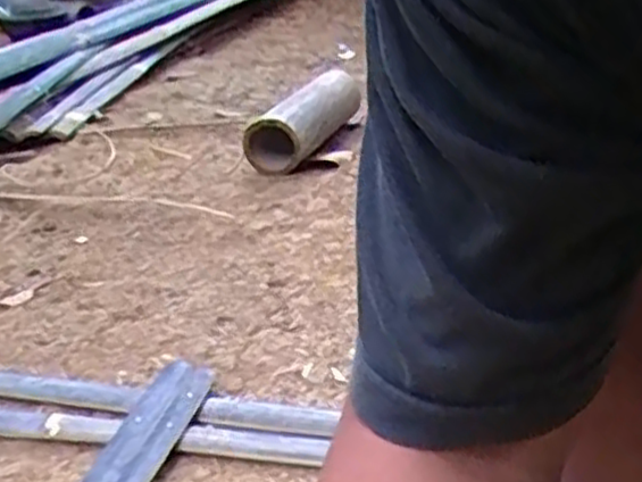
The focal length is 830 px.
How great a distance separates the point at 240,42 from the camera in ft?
6.625

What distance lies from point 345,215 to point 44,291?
392 mm

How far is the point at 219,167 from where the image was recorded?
1289 millimetres

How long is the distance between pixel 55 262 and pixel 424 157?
83.9cm

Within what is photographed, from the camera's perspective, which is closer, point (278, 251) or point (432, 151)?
point (432, 151)

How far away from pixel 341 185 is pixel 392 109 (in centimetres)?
93.3

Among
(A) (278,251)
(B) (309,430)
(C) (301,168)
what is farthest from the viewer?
(C) (301,168)

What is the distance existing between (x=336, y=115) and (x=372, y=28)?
3.590ft

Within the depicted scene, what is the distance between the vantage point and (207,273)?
3.172ft

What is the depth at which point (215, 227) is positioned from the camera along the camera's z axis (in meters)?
1.079

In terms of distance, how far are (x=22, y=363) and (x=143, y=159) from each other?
0.560 metres

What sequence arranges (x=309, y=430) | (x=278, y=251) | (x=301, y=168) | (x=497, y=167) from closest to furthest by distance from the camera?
(x=497, y=167) < (x=309, y=430) < (x=278, y=251) < (x=301, y=168)

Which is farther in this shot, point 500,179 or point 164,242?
point 164,242

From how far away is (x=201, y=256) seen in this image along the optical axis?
1.010m

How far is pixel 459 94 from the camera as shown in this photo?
249 millimetres

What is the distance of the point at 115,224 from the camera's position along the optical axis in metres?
1.110

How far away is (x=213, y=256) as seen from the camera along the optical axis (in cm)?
100.8

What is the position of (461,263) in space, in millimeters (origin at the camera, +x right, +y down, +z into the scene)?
(45, 7, 261)

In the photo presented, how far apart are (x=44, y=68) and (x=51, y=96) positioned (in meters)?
0.075

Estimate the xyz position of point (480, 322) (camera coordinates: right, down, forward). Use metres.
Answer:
(0.051, 0.026, 0.264)

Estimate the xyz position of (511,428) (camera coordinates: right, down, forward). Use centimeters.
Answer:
(6.7, 6.5, 28.7)

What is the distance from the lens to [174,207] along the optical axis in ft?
3.770

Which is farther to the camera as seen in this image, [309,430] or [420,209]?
[309,430]
